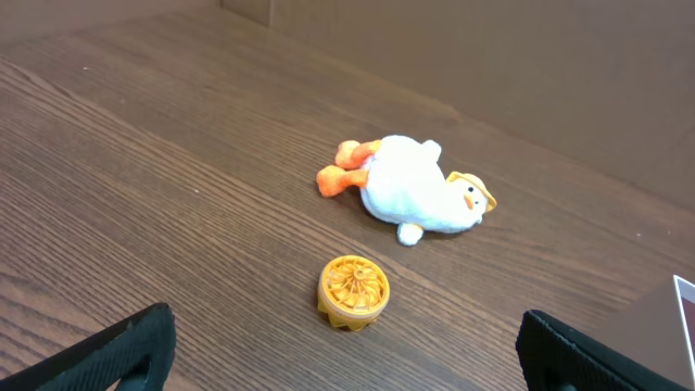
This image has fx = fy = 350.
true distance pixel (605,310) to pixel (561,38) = 36.1 cm
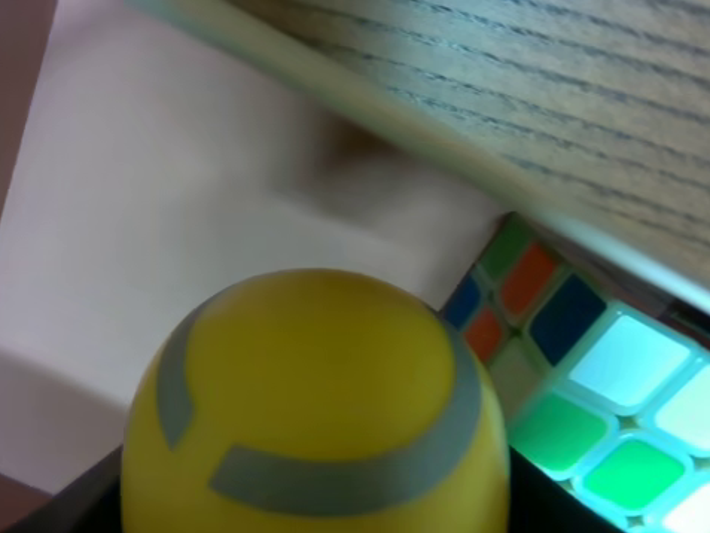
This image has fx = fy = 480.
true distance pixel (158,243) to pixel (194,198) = 1.9 cm
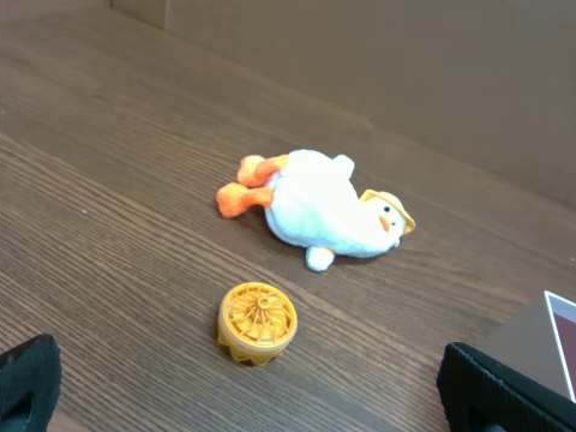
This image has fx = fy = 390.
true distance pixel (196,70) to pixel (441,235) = 39.9 cm
